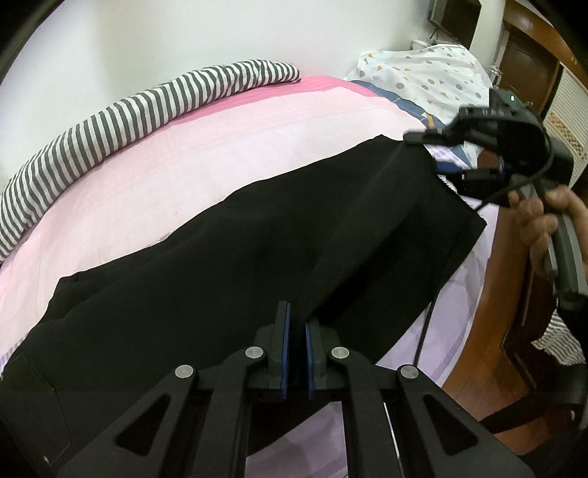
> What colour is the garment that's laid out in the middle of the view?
Black.
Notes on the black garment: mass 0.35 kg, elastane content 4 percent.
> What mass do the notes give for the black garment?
The notes give its mass as 0.35 kg.
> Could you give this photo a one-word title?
Laundry
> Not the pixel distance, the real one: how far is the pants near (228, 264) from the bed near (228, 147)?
Looks like 0.227 m.
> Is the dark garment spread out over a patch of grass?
No, it is lying on a bed indoors.
